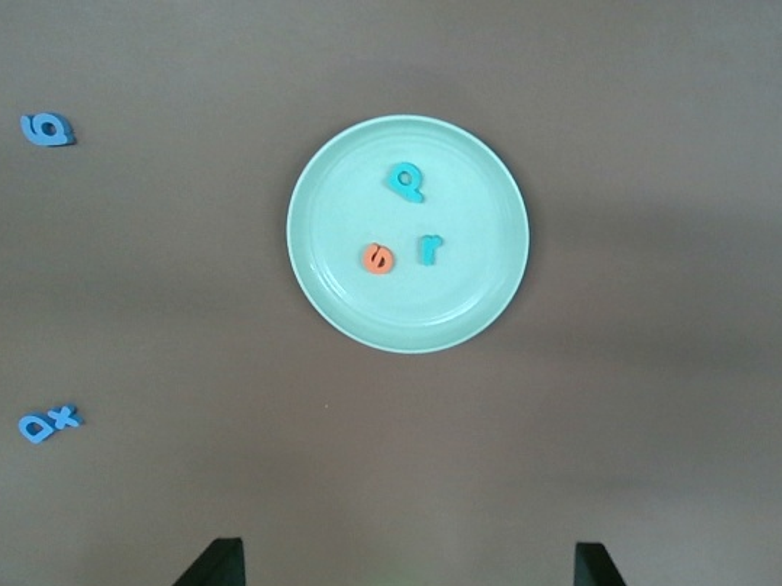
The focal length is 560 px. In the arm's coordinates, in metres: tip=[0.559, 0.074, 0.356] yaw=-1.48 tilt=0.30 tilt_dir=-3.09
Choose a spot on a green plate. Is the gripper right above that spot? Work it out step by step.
Green plate: at (346, 196)
Spot straight below the gripper: (438, 253)
Gap right in the image ~ -0.076 m
Gap up in the image ~ 0.050 m
Image right, in the arm's axes = (cos(yaw), sin(yaw)) = (cos(-1.48), sin(-1.48)) = (0.091, -0.996)
Image up, in the arm's axes = (-sin(yaw), cos(yaw)) = (0.996, 0.091)
Move = gap right * image right + gap up * image up = -0.076 * (0.091, -0.996) + 0.050 * (0.996, 0.091) = (0.043, 0.080) m
New position = tip + move = (0.559, 0.074) + (0.043, 0.080) = (0.602, 0.154) m
Distance to move = sqrt(0.043**2 + 0.080**2) = 0.091 m
Lined up (within 0.02 m)? 0.091 >= 0.02, so no
